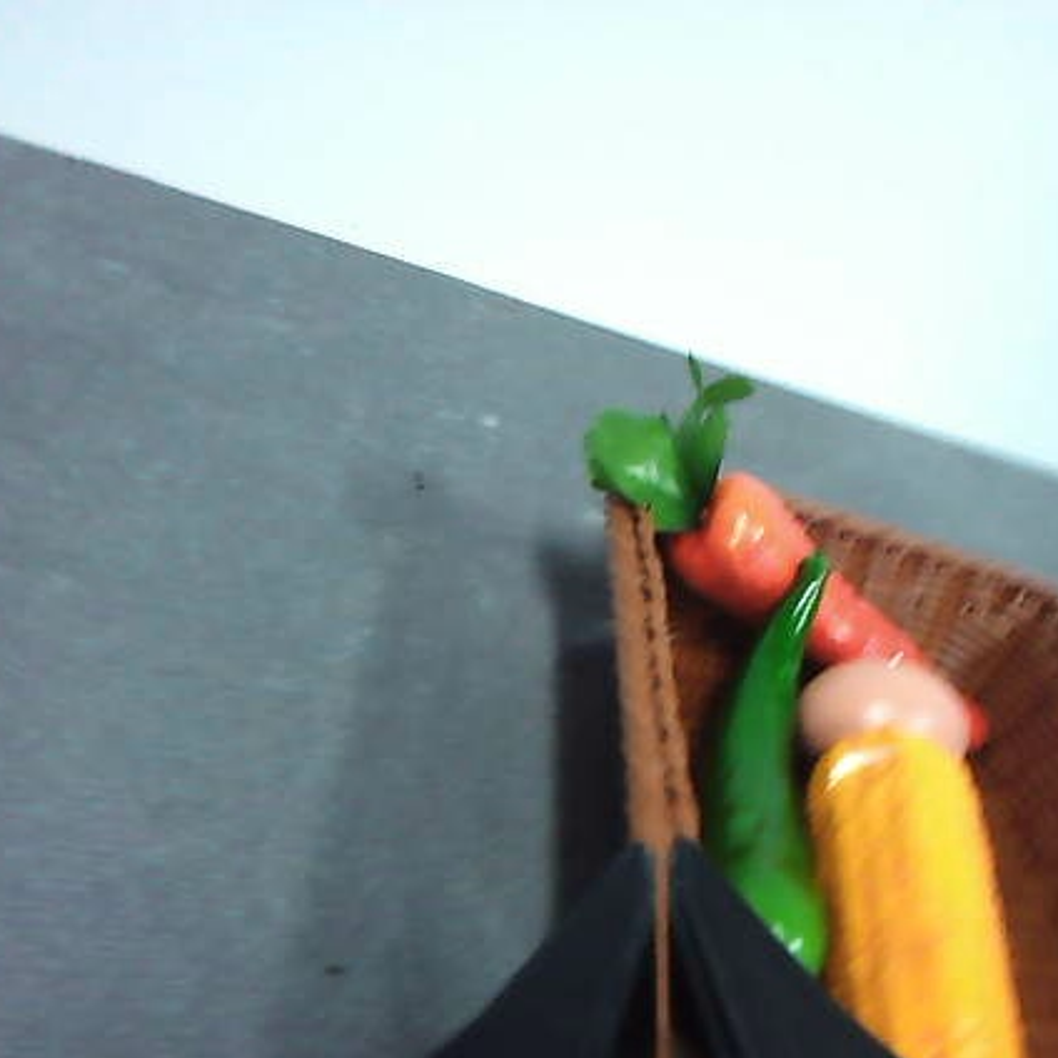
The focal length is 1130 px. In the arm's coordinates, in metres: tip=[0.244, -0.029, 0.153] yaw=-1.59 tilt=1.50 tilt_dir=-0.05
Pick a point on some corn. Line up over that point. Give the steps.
Corn: pixel (924, 936)
Going straight down, the gripper lands: below the image
Offset right in the image ≈ 0.093 m
Offset up in the image ≈ 0.107 m
Image right, in the arm's axes = (cos(yaw), sin(yaw)) = (cos(-1.59), sin(-1.59)) = (-0.019, -1.000)
Image up, in the arm's axes = (-sin(yaw), cos(yaw)) = (1.000, -0.019)
Move = offset right × image right + offset up × image up = 0.093 × (-0.019, -1.000) + 0.107 × (1.000, -0.019) = (0.105, -0.095) m
Target = tip + move = (0.244, -0.029) + (0.105, -0.095) = (0.349, -0.124) m
Length of the move = √(0.105² + (-0.095)²) = 0.142 m
Lined up already (within 0.02 m)? 0.142 ≥ 0.02, so no
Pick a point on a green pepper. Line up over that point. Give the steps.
Green pepper: pixel (767, 777)
Going straight down, the gripper lands: below the image
Offset right in the image ≈ 0.060 m
Offset up in the image ≈ 0.161 m
Image right, in the arm's axes = (cos(yaw), sin(yaw)) = (cos(-1.59), sin(-1.59)) = (-0.019, -1.000)
Image up, in the arm's axes = (-sin(yaw), cos(yaw)) = (1.000, -0.019)
Move = offset right × image right + offset up × image up = 0.060 × (-0.019, -1.000) + 0.161 × (1.000, -0.019) = (0.160, -0.063) m
Target = tip + move = (0.244, -0.029) + (0.160, -0.063) = (0.404, -0.092) m
Length of the move = √(0.160² + (-0.063)²) = 0.172 m
Lined up already (within 0.02 m)? 0.172 ≥ 0.02, so no
